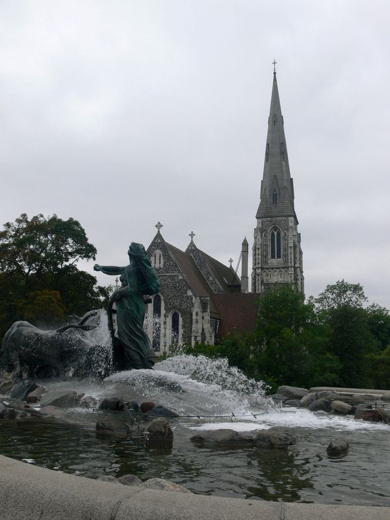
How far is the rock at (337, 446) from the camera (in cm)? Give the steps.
Edge pixels: (326, 447), (349, 447)
True span ≈ 31.0 cm
Span in the image = 349 - 326 = 23 px
Focal length ≈ 500 px
Distance from the camera = focal length * true span / span in the image = 500 * 31.0 / 23 = 673.9 cm
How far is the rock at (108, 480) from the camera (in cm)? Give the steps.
Edge pixels: (97, 478), (119, 481)
True span ≈ 20.1 cm
Span in the image = sqrt((119 - 97)^2 + (481 - 478)^2) = 22 px
Distance from the camera = focal length * true span / span in the image = 500 * 20.1 / 22 = 456.8 cm
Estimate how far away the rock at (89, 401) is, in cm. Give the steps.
Edge pixels: (80, 402), (97, 402)
True span ≈ 38.2 cm
Span in the image = 97 - 80 = 17 px
Distance from the camera = focal length * true span / span in the image = 500 * 38.2 / 17 = 1123.5 cm
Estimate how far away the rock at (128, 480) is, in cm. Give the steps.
Edge pixels: (117, 478), (142, 482)
True span ≈ 22.8 cm
Span in the image = sqrt((142 - 117)^2 + (482 - 478)^2) = 25 px
Distance from the camera = focal length * true span / span in the image = 500 * 22.8 / 25 = 456.0 cm
